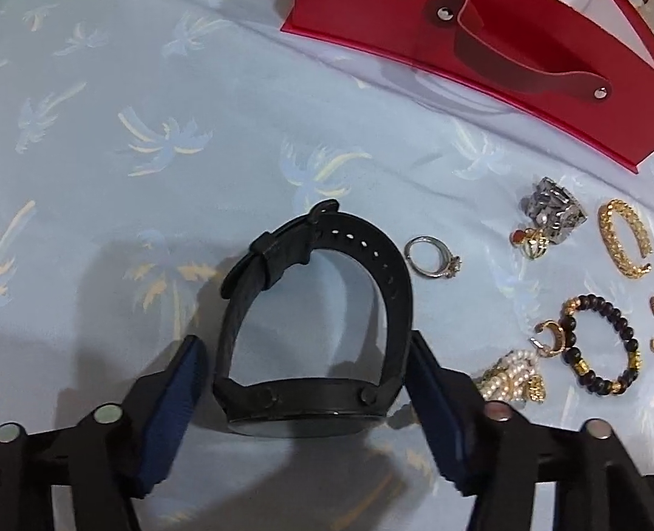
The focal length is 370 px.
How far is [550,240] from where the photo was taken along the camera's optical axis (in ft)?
0.586

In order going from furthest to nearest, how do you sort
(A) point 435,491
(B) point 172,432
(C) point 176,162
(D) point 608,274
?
(D) point 608,274, (C) point 176,162, (A) point 435,491, (B) point 172,432

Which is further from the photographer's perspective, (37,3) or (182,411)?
(37,3)

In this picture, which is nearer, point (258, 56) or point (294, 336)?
point (294, 336)

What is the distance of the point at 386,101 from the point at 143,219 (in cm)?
14.1

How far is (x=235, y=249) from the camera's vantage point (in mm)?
142

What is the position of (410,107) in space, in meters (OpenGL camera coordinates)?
(0.048, 0.088, -0.193)

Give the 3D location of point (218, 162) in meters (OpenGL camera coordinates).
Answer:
(-0.048, 0.046, -0.158)

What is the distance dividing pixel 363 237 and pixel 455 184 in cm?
7.6

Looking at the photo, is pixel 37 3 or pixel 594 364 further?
pixel 37 3

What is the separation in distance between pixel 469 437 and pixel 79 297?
13.7cm

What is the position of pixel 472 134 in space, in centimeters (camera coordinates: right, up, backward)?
(8.5, 7.4, -19.5)

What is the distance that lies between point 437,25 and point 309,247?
0.563 feet

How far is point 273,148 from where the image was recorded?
0.167 m

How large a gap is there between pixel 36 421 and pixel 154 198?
4.11 inches

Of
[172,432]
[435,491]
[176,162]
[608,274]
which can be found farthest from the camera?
[608,274]

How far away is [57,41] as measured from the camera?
0.176 m

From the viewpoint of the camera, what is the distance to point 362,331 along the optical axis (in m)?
0.139

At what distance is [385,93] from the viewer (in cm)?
19.4

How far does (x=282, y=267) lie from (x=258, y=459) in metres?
0.069

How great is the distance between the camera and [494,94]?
228 mm

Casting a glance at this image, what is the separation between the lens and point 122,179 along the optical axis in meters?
0.144

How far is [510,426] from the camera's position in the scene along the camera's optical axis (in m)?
0.072
